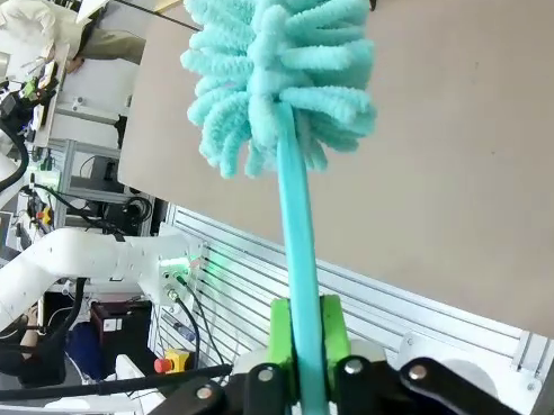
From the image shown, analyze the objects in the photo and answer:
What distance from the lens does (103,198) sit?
2.510 m

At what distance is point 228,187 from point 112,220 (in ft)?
6.780

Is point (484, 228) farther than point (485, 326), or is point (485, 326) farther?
point (485, 326)

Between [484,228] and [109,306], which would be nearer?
[484,228]

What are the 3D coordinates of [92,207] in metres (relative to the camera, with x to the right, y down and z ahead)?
(-1.230, 0.001, 2.560)

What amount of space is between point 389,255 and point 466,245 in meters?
0.112

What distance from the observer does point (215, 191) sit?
2.611ft

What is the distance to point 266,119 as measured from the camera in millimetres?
129

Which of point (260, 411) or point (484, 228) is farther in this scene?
point (484, 228)

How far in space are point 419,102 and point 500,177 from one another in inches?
6.04

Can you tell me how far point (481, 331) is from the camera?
52.7cm

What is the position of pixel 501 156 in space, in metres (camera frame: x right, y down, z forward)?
(0.247, -0.056, 0.404)

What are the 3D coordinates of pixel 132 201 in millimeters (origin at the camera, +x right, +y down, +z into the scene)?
(-966, -37, 2628)

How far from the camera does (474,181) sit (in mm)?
429

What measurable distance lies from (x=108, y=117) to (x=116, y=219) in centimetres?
79.0

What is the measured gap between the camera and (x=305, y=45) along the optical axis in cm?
13.3

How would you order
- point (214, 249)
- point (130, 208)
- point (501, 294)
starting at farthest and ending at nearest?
point (130, 208)
point (214, 249)
point (501, 294)

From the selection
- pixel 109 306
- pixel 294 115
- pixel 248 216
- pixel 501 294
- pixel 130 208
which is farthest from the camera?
pixel 130 208

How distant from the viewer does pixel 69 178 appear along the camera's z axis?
2.372 metres

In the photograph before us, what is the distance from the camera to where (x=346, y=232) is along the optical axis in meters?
0.581

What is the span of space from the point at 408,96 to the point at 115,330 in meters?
2.070

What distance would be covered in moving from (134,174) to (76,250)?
316 millimetres

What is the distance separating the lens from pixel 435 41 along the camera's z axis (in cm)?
48.4
